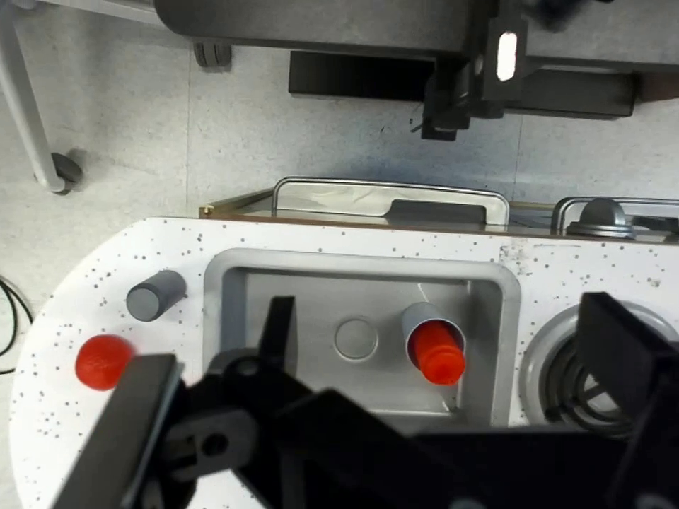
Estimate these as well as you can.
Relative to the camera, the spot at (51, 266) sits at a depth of 100.8 cm.
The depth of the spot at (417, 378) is 49.0 cm.
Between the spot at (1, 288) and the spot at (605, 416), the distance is 106.6 cm.
